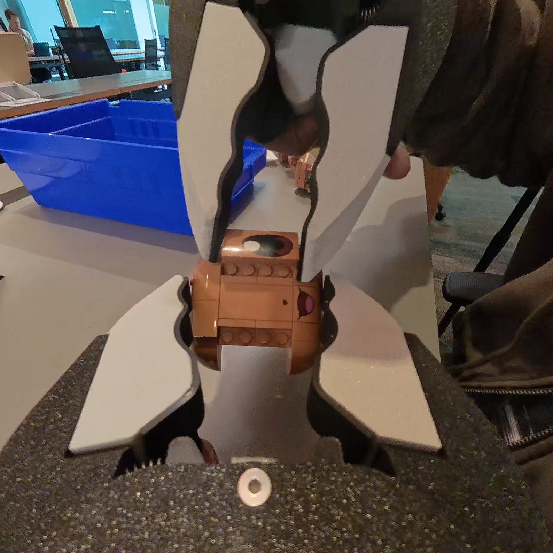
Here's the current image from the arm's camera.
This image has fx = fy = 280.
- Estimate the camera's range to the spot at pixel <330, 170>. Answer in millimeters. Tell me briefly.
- Maybe 108mm.
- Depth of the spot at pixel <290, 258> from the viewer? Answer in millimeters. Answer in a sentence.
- I'd say 119mm.
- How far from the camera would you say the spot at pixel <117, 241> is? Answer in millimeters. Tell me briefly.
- 326mm, roughly.
